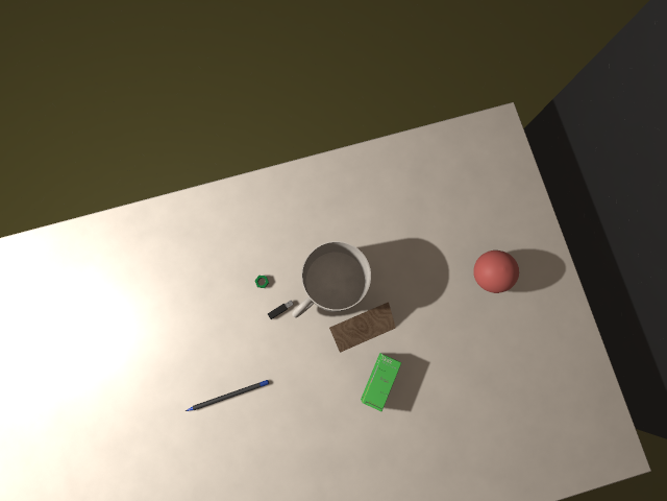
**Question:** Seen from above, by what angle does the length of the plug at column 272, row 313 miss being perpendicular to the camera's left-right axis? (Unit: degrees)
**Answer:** 55

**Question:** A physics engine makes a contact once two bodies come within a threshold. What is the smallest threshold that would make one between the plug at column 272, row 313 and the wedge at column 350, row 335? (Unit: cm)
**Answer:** 7

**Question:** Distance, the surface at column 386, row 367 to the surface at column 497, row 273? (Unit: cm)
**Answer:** 22

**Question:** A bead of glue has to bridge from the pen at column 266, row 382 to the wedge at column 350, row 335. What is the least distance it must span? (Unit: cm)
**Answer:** 12

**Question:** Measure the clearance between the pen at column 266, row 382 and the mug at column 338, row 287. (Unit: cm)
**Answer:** 11

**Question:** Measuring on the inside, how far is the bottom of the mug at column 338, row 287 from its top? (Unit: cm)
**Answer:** 8

